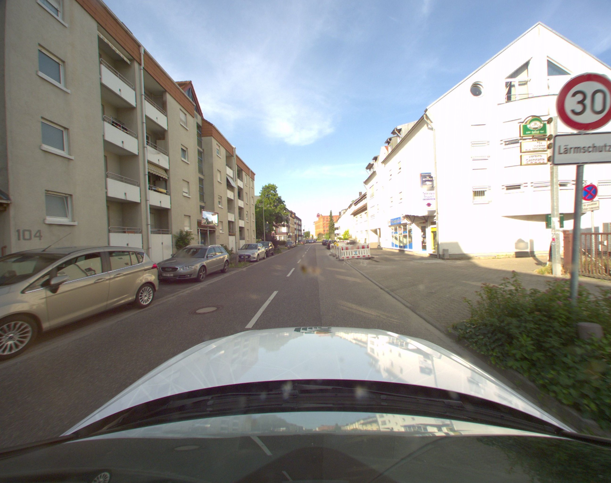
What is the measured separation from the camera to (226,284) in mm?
8722

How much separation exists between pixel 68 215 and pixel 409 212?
20.6 meters

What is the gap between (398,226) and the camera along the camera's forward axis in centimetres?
2174

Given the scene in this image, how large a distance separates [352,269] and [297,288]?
4945 mm

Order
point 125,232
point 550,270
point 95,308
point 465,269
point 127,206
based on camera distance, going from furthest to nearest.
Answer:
point 127,206 → point 125,232 → point 465,269 → point 550,270 → point 95,308

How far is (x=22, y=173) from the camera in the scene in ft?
26.5

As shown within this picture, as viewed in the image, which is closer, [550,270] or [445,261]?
[550,270]

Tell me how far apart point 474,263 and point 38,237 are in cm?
1872

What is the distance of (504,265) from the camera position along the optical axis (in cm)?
1024

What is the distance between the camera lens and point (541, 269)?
793cm

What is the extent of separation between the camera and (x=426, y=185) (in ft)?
47.3

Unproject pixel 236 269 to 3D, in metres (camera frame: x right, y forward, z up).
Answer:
(-4.25, 13.26, -1.71)

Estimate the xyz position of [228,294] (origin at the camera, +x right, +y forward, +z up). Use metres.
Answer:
(-2.48, 6.99, -1.65)

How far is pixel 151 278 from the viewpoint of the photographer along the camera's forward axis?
6063 mm

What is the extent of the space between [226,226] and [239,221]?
473cm

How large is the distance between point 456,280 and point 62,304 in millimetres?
9879

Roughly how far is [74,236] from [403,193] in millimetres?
21136

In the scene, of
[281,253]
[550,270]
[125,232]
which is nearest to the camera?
[550,270]

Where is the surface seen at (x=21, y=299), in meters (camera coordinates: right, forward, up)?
(-4.33, 3.44, -0.87)

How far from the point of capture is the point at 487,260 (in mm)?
12827

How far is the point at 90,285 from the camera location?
4.46 meters

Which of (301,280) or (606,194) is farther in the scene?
(606,194)

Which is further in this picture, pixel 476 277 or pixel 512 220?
pixel 512 220
